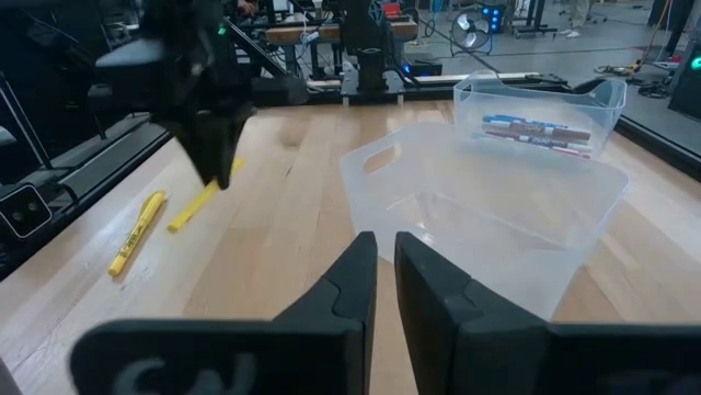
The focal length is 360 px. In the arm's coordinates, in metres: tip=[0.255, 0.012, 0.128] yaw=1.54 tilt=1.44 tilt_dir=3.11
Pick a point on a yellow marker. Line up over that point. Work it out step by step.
Yellow marker: at (183, 217)
Where the gripper would land: below the image
Error right in the image ≈ -0.203 m
Error up in the image ≈ 0.248 m
Image right, in the arm's axes = (cos(yaw), sin(yaw)) = (cos(1.54), sin(1.54)) = (0.031, 1.000)
Image up, in the arm's axes = (-sin(yaw), cos(yaw)) = (-1.000, 0.031)
Move = error right · image right + error up · image up = -0.203 · (0.031, 1.000) + 0.248 · (-1.000, 0.031) = (-0.254, -0.195) m
Goal = tip + move = (0.255, 0.012) + (-0.254, -0.195) = (0.001, -0.183) m
Length of the move = √((-0.254)² + (-0.195)²) = 0.320 m
Already lined up (within 0.02 m)? 0.320 ≥ 0.02, so no
